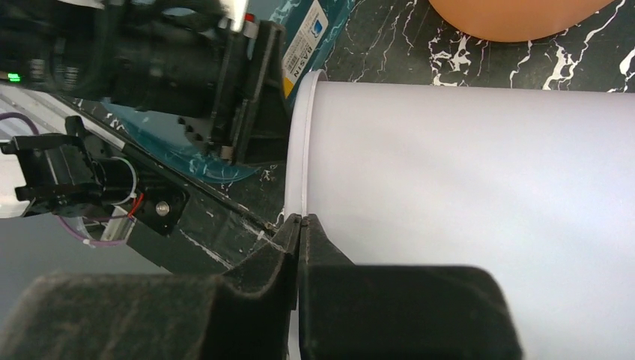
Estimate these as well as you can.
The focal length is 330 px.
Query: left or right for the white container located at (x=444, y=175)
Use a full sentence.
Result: Relative to my fingers, the white container located at (x=444, y=175) is on my right.
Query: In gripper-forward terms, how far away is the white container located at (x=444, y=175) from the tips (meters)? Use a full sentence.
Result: The white container located at (x=444, y=175) lies ahead of the gripper tips, along the gripper axis, by 0.012 m.
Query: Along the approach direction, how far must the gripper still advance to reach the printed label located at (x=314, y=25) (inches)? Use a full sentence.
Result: In the gripper's forward direction, the gap from the tips to the printed label located at (x=314, y=25) measures 11.2 in.
